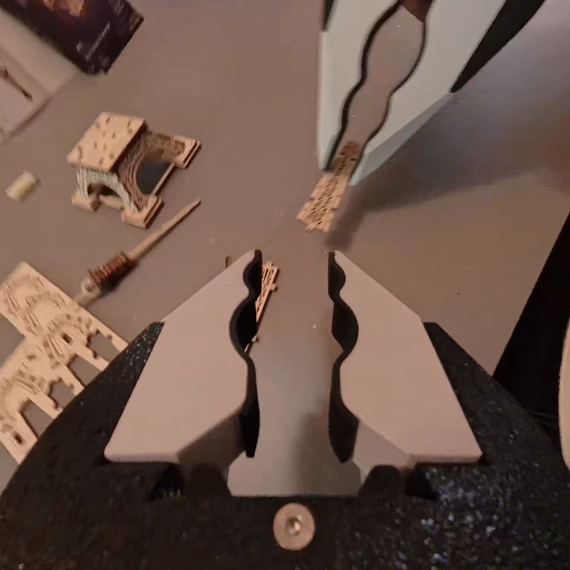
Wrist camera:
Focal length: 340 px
farther from lens, the spot at pixel (467, 347) or the spot at pixel (482, 50) ... spot at pixel (467, 347)
the spot at pixel (279, 193) depth from viewpoint (cm) ... 24.6
viewer distance to the spot at pixel (507, 132) (cm) ... 21.8
the spot at pixel (205, 47) z distance from camera (cm) ... 34.3
closer: the spot at pixel (49, 402) or the spot at pixel (456, 15) ... spot at pixel (456, 15)
